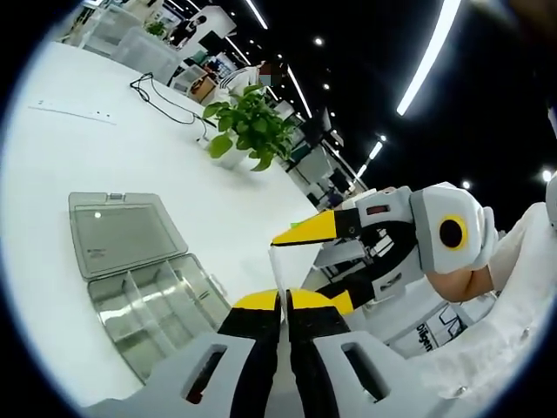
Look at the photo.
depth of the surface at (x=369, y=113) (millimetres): 3357
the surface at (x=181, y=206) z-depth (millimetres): 332
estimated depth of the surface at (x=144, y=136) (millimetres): 346
